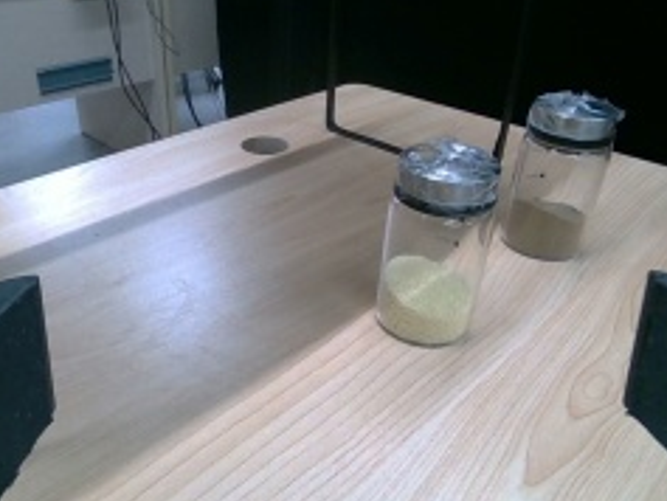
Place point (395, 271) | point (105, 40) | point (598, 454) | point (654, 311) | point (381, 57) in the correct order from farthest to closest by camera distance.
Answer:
point (105, 40) > point (381, 57) > point (395, 271) > point (598, 454) > point (654, 311)

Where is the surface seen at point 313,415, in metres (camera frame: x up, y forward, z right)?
(-0.095, 0.353, -0.012)

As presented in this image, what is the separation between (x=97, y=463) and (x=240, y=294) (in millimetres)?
176

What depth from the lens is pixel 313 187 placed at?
0.630 metres

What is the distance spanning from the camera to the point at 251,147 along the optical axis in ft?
2.369

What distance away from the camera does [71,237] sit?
0.513 meters

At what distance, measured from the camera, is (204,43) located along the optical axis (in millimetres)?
1904

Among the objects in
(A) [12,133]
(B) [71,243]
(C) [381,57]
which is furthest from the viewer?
(A) [12,133]

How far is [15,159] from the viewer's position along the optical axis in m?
2.074

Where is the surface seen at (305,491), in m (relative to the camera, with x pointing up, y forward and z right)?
(-0.122, 0.308, -0.015)

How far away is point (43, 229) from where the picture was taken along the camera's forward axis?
523mm

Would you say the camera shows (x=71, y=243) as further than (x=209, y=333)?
Yes

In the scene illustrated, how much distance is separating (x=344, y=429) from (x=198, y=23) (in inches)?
69.41

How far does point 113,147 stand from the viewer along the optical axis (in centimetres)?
222.8

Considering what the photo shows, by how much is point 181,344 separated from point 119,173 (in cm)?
30.7

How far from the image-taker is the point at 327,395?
0.368 m

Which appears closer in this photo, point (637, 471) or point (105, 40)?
point (637, 471)

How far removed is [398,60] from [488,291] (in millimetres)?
889

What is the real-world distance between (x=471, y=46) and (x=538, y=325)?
831 millimetres

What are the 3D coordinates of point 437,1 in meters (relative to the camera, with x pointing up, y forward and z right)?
(0.466, 1.173, 0.191)

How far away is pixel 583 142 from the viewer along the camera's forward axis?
46.7 centimetres

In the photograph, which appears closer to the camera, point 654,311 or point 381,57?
point 654,311

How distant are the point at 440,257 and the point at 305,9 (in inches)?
49.29
